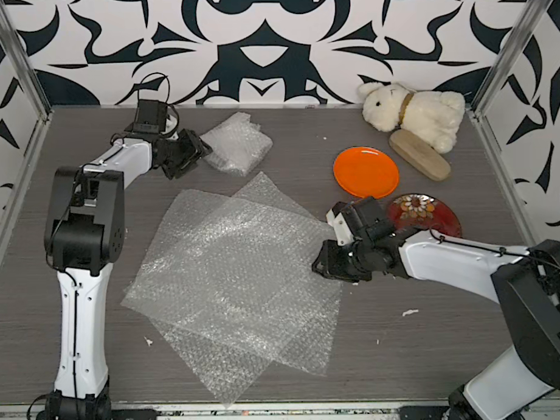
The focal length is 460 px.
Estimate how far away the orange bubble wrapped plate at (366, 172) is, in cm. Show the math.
Opposite edges: (333, 172), (398, 172)
Physical span: about 15.2 cm
Span in the image = 398 - 333 = 65 px
Depth = focal length * physical span / span in the image = 460 * 15.2 / 65 = 107.6 cm
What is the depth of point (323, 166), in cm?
109.5
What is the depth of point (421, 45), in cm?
113.8
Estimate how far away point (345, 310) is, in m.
0.890
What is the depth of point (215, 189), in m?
1.055
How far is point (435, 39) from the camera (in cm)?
112.5
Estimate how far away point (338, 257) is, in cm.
83.6
